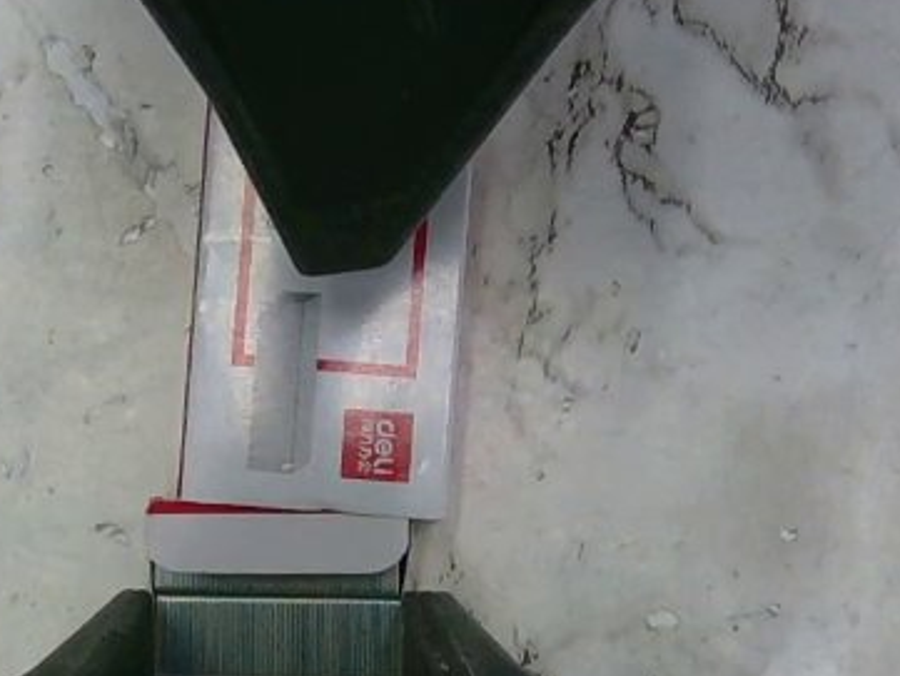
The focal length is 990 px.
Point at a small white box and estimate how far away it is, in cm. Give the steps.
Location: (317, 372)
Endpoints: (196, 308), (457, 329)
Apparent span = √((457 - 196)² + (329 - 308)²) = 262 px
True span ≈ 3.8 cm
Depth = focal length × true span / apparent span = 990 × 3.8 / 262 = 14.4 cm
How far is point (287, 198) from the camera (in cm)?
10.7
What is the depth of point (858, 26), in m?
0.150
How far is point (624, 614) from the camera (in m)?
0.152
